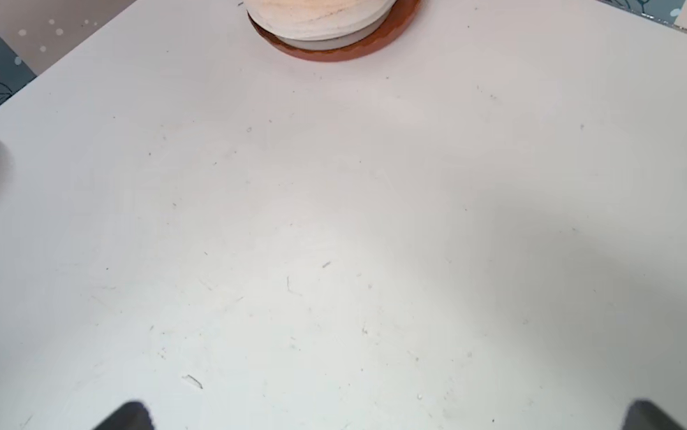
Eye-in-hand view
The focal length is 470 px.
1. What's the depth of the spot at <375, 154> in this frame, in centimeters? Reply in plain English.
The spot at <375, 154> has a depth from the camera of 46.3cm.
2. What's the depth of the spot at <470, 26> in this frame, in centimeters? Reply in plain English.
The spot at <470, 26> has a depth from the camera of 51.7cm.
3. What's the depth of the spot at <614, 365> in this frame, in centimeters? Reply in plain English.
The spot at <614, 365> has a depth from the camera of 35.0cm.
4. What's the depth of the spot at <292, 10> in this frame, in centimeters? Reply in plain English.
The spot at <292, 10> has a depth from the camera of 47.3cm.
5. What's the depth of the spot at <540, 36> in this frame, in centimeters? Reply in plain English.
The spot at <540, 36> has a depth from the camera of 49.6cm.
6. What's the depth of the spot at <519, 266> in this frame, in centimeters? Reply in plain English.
The spot at <519, 266> has a depth from the camera of 39.3cm.
